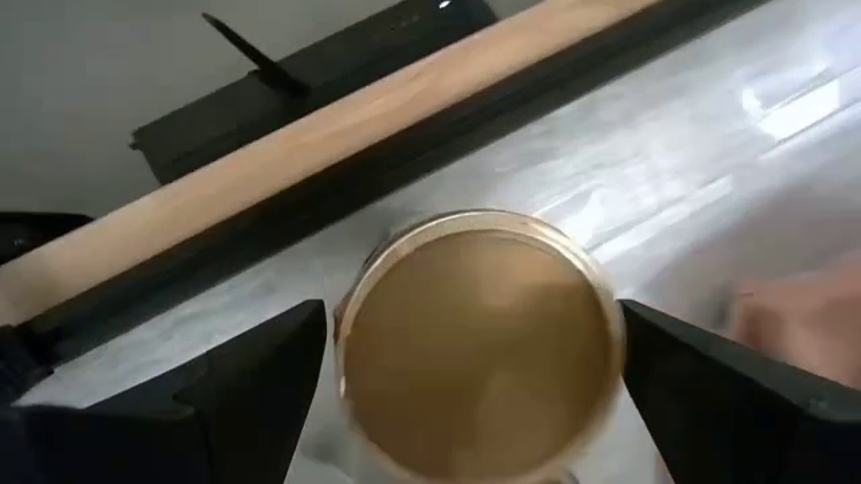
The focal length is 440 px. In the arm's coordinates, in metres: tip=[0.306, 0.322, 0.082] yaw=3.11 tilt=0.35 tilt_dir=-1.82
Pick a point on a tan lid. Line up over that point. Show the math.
Tan lid: at (474, 346)
Spot straight below the gripper: (473, 321)
Offset right in the picture ≈ -0.003 m
Offset up in the picture ≈ -0.002 m
Picture right, in the arm's axes = (cos(yaw), sin(yaw)) = (cos(3.11), sin(3.11)) = (-1.000, 0.032)
Picture up, in the arm's axes = (-sin(yaw), cos(yaw)) = (-0.032, -1.000)
Move = offset right · picture right + offset up · picture up = -0.003 · (-1.000, 0.032) + (-0.002) · (-0.032, -1.000) = (0.003, 0.002) m
New position = tip + move = (0.306, 0.322) + (0.003, 0.002) = (0.309, 0.324) m
Length of the move = √(0.003² + 0.002²) = 0.004 m
Already lined up (within 0.02 m)? 0.004 < 0.02, so yes
